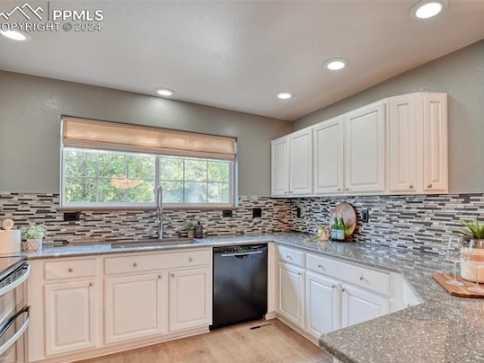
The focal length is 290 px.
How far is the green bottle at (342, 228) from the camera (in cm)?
296.3
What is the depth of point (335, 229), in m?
3.006
